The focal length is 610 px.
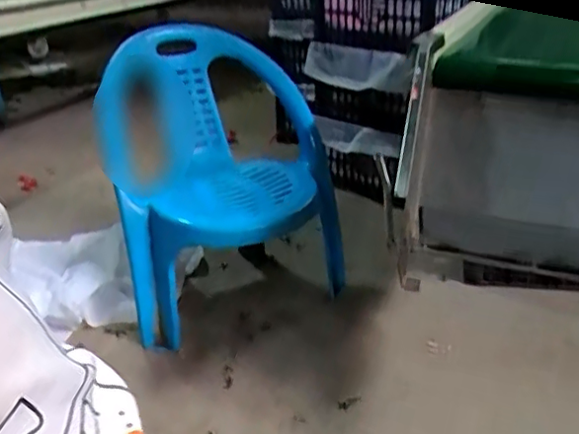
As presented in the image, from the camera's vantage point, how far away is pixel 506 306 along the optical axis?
1.275m

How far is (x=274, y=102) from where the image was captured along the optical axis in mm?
2151

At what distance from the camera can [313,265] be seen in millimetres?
1479

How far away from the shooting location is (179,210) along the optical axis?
4.487 feet

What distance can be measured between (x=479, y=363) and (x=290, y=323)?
1.241ft

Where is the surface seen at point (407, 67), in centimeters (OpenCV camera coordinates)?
(24.4, -30.9, 126.0)

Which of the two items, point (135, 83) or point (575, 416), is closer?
point (575, 416)

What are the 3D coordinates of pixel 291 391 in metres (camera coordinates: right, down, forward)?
(0.004, 0.307, 1.076)

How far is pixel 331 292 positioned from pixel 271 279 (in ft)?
0.483

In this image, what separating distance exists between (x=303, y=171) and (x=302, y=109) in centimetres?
15.0

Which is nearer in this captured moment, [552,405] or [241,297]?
[552,405]

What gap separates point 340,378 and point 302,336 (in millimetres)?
137

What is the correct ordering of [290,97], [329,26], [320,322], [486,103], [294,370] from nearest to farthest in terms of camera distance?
[486,103] → [294,370] → [320,322] → [290,97] → [329,26]

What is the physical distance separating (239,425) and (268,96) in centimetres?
135.9

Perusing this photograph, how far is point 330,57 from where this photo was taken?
5.952ft

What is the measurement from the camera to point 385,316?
48.70 inches

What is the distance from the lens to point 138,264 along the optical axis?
1.173 m

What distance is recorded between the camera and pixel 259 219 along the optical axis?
1223mm

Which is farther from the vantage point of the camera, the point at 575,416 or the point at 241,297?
the point at 241,297

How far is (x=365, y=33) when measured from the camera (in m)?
1.808

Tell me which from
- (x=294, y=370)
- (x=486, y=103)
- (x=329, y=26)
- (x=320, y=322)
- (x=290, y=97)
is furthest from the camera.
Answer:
(x=329, y=26)

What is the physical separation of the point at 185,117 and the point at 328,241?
0.434m

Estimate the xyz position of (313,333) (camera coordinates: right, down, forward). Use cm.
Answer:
(4.8, 23.3, 121.6)
